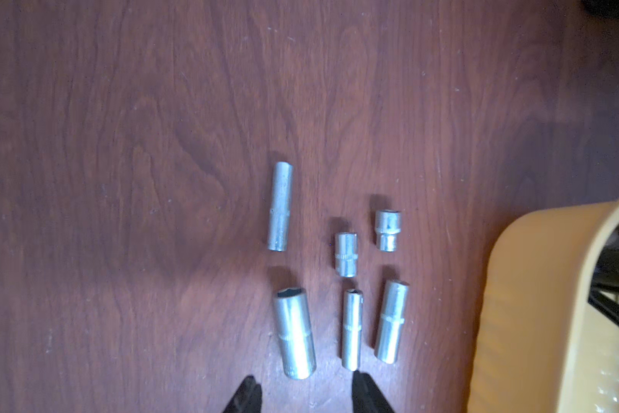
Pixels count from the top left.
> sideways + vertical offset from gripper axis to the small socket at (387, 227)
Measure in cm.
Right 4.7 cm, up 2.1 cm
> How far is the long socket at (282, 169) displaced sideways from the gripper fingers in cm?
Left 1.6 cm
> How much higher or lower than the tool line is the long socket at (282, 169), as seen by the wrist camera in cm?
Up 5.2 cm
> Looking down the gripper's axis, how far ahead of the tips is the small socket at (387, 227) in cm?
7.9 cm
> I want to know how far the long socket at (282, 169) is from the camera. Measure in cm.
14.6 cm
